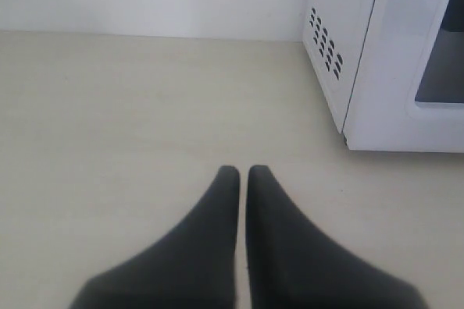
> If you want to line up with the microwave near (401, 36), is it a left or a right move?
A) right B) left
A
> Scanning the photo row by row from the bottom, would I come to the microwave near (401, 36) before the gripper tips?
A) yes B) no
B
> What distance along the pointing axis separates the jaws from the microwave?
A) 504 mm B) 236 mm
B
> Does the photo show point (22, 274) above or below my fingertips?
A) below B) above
A
